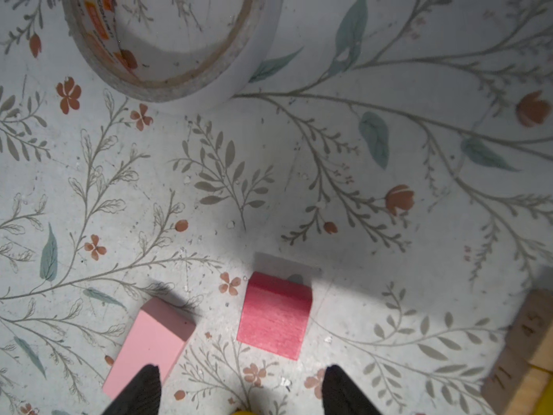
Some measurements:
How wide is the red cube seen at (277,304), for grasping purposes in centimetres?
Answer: 3.0 cm or so.
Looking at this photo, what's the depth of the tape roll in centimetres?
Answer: The camera is 10.4 cm from the tape roll.
